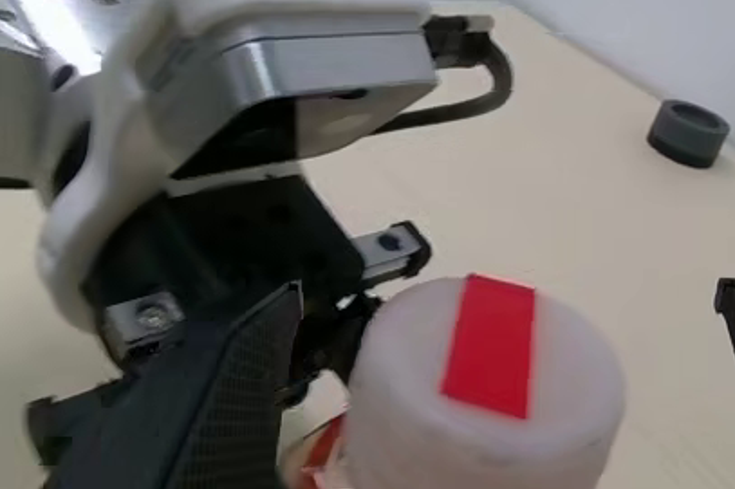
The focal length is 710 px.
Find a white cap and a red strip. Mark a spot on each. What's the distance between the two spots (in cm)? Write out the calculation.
White cap: pixel (474, 486), depth ≈ 8.6 cm
Red strip: pixel (490, 359), depth ≈ 9.4 cm
Gap in the image plane ≈ 1.4 cm
Depth gap = 9.4 − 8.6 = 0.8 cm
Distance = √(gap in the image plane² + depth gap²) = √(1.4² + 0.8²) = 1.6 cm
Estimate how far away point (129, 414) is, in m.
0.066
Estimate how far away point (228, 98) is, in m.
0.105
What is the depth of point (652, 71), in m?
0.703
